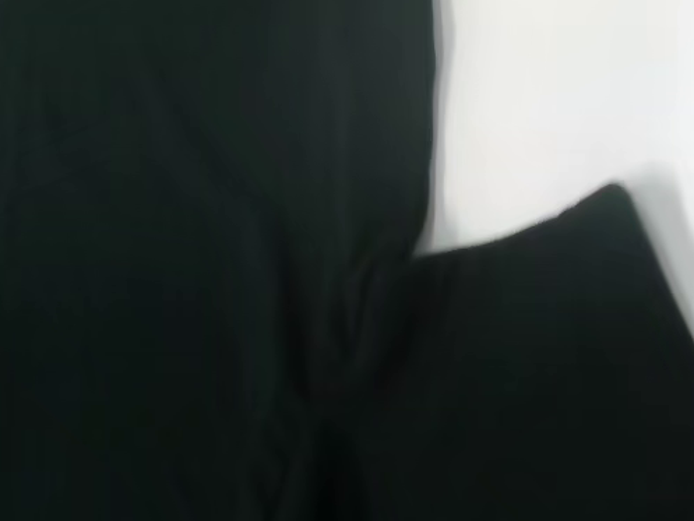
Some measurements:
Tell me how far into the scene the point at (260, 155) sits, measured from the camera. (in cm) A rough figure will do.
33 centimetres
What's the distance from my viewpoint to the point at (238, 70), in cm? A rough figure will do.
36 centimetres
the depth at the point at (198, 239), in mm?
336 millimetres
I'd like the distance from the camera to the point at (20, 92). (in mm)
463 millimetres
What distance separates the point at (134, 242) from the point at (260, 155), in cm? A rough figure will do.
7 centimetres
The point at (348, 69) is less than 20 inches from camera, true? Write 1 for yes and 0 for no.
1
